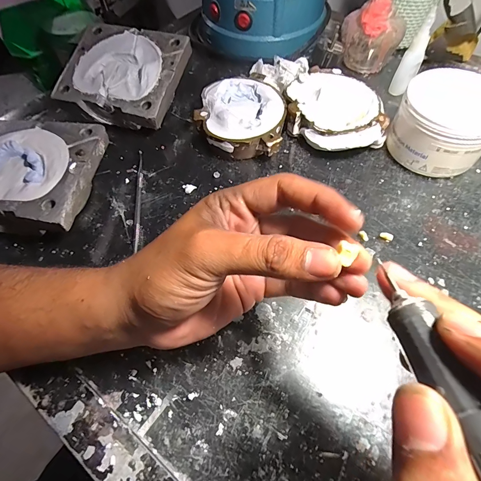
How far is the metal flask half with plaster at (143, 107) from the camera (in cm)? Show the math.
Opposite edges: (71, 56), (174, 97)
Actual size ≈ 12.8 cm
Apparent size = √((174 − 71)² + (97 − 56)²) = 111 px
Focal length ≈ 310 px
Depth = focal length × actual size / apparent size = 310 × 12.8 / 111 = 35.7 cm
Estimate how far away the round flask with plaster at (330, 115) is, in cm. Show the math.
Opposite edges: (287, 119), (389, 120)
Actual size ≈ 11.3 cm
Apparent size = √((389 − 287)² + (120 − 119)²) = 102 px
Depth = focal length × actual size / apparent size = 310 × 11.3 / 102 = 34.3 cm
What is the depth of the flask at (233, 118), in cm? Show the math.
Opposite edges: (192, 118), (285, 118)
Actual size ≈ 10.1 cm
Apparent size = 285 − 192 = 93 px
Depth = focal length × actual size / apparent size = 310 × 10.1 / 93 = 33.7 cm
